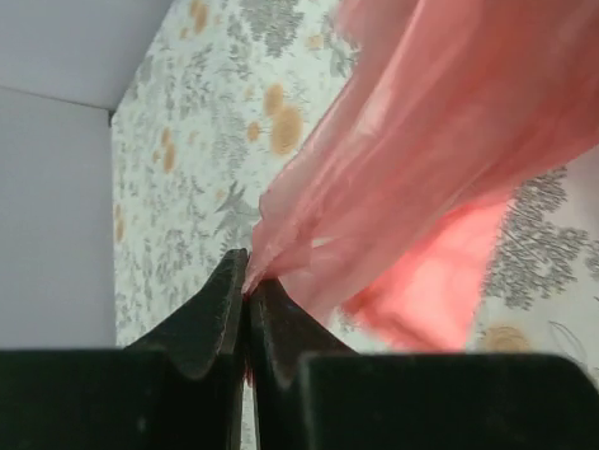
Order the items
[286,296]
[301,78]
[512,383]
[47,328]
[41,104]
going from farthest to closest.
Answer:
[41,104] → [47,328] → [301,78] → [286,296] → [512,383]

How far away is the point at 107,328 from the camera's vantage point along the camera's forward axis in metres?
0.756

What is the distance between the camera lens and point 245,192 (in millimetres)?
473

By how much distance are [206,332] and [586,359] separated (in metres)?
0.202

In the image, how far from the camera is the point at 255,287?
11.3 cm

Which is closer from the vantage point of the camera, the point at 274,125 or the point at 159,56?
the point at 274,125

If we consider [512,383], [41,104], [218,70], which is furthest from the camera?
[41,104]

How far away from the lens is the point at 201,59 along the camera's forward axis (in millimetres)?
599

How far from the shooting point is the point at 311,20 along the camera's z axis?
41.9 centimetres

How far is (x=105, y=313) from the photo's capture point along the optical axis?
2.510ft

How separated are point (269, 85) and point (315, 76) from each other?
69 mm

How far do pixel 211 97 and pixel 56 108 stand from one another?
0.471 m

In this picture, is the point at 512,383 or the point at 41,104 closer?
the point at 512,383

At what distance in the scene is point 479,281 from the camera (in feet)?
0.861

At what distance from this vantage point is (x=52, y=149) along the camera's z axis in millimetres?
833

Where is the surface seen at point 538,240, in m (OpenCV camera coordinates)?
(0.114, 0.007, 0.249)

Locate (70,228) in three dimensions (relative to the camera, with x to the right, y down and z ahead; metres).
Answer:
(-0.379, 0.006, 0.792)

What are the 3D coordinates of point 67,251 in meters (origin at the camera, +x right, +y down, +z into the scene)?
(-0.373, 0.042, 0.772)

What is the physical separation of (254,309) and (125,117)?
81.2cm

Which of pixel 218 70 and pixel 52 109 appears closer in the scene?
pixel 218 70

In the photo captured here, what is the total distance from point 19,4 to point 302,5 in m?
0.526

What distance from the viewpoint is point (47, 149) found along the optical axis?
0.828 metres

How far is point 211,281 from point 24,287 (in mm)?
714
